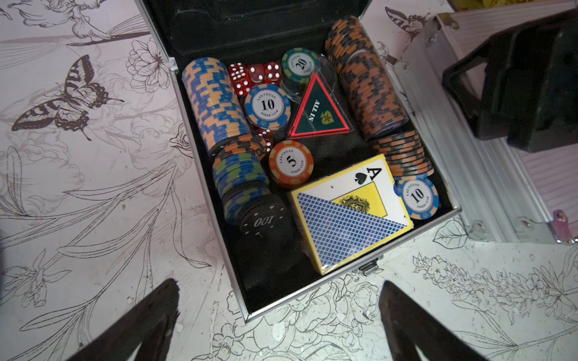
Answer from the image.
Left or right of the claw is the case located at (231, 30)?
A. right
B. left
B

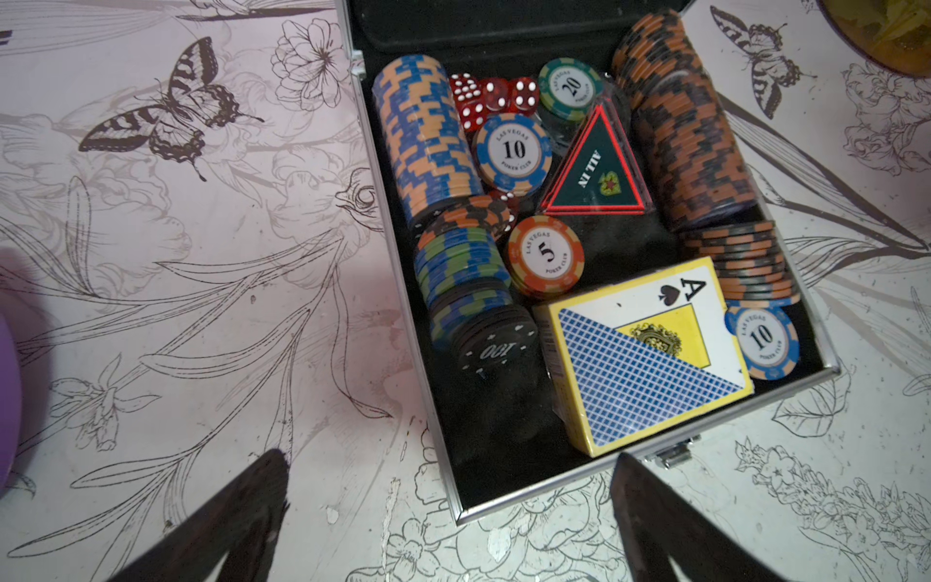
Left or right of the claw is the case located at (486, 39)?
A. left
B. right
B

